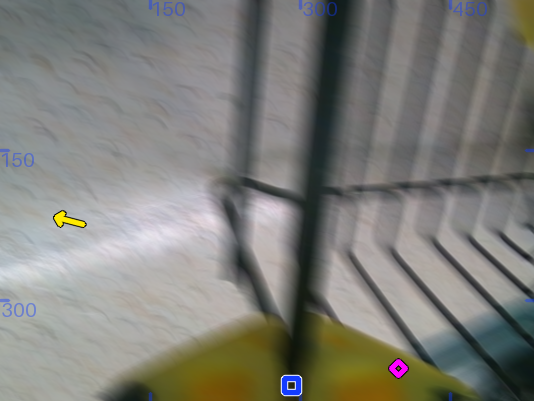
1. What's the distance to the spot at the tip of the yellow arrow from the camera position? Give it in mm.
approx. 166 mm
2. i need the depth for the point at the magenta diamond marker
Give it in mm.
approx. 68 mm
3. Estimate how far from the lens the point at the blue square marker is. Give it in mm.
approx. 74 mm
